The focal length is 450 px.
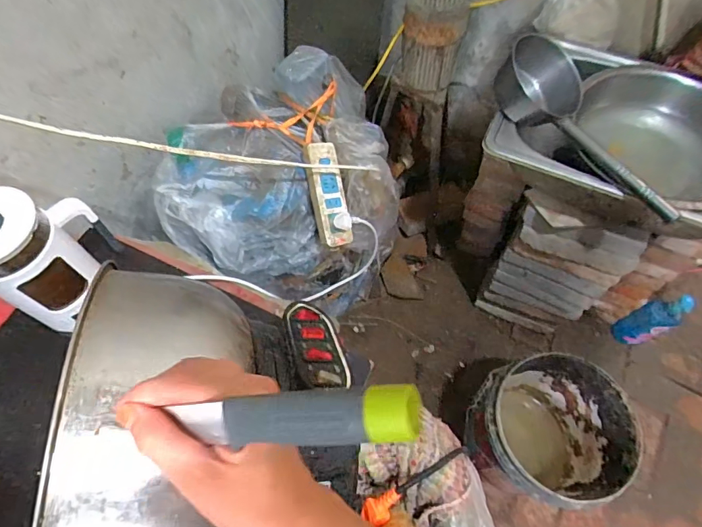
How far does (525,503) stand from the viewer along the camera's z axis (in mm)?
1123

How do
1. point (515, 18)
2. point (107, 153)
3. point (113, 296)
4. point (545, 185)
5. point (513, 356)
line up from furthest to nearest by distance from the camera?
1. point (513, 356)
2. point (515, 18)
3. point (545, 185)
4. point (107, 153)
5. point (113, 296)

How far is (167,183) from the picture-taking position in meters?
0.710

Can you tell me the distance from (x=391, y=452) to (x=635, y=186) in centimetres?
61.3

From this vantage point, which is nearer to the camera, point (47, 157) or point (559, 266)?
point (47, 157)

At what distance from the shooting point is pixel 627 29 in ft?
4.022

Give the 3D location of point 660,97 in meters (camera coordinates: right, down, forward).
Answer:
(0.626, -0.336, 0.901)

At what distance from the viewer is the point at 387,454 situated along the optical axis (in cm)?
58.5

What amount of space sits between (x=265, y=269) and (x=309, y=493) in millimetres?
577

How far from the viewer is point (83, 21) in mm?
664

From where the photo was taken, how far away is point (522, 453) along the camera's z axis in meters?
1.313

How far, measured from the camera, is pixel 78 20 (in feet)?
2.159

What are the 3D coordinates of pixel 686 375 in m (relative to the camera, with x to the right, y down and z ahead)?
(0.965, 0.323, 1.282)

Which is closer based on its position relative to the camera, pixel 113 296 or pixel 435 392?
pixel 113 296

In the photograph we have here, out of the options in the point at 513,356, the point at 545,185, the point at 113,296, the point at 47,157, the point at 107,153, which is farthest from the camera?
the point at 513,356

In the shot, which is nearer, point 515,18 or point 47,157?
point 47,157

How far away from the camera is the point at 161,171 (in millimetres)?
712

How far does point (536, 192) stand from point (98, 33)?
88.9 centimetres

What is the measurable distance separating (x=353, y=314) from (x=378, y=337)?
10.3 cm

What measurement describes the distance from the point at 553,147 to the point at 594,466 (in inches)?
29.05

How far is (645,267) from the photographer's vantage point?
1141 mm

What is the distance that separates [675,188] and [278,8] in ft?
3.455

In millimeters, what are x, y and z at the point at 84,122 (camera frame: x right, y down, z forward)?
(-440, -234, 737)
